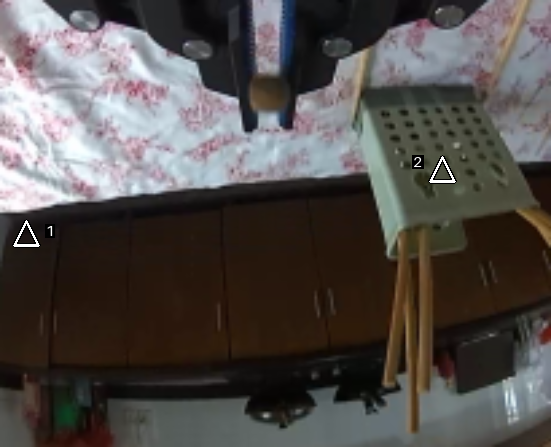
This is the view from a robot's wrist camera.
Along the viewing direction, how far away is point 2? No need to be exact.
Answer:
0.26 m
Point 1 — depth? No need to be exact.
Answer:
1.53 m
